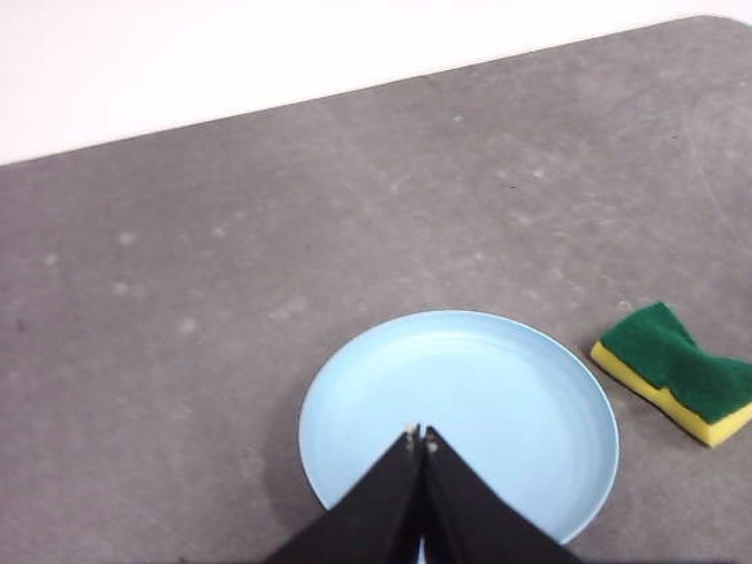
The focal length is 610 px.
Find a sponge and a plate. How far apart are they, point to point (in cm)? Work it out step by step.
Sponge: at (710, 393), depth ≈ 40.5 cm
Plate: at (510, 397), depth ≈ 43.4 cm
Offset across the image ≈ 12.8 cm
Depth offset = 43.4 - 40.5 = 2.9 cm
Distance = √(offset across the image² + depth offset²) = √(12.8² + 2.9²) = 13.1 cm
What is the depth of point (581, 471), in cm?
38.7
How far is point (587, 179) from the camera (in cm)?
67.0
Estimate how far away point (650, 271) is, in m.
0.553
